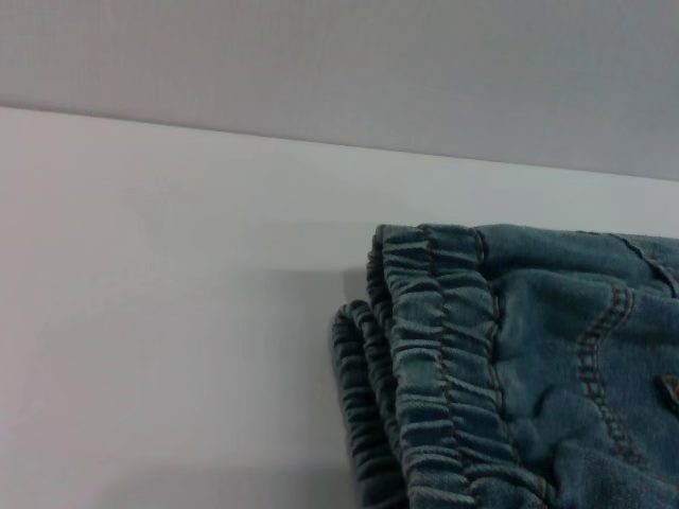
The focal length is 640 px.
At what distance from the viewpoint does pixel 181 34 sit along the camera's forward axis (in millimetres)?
307

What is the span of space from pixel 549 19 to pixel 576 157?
0.094 meters

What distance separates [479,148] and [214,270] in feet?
0.614

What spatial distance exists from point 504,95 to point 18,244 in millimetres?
252

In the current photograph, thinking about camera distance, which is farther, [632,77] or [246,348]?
[632,77]

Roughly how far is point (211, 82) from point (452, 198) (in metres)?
0.138

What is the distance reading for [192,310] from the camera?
0.247 meters

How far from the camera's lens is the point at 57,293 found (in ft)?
0.789

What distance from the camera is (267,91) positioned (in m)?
0.337

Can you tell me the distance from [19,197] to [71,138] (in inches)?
1.91

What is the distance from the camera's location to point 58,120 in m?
0.320

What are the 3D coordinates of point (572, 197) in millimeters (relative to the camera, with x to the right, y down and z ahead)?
(135, -34, 366)

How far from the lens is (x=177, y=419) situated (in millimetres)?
215

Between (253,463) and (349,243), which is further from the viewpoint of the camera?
(349,243)

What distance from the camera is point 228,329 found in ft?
0.804

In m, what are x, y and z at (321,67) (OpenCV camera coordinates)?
(-0.005, -0.097, 0.329)

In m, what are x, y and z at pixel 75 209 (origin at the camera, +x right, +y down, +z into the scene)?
(-0.109, -0.020, 0.276)

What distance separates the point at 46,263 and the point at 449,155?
22.7cm

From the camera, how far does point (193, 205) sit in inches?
11.57

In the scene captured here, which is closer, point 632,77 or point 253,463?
point 253,463

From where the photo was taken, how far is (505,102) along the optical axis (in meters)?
0.357
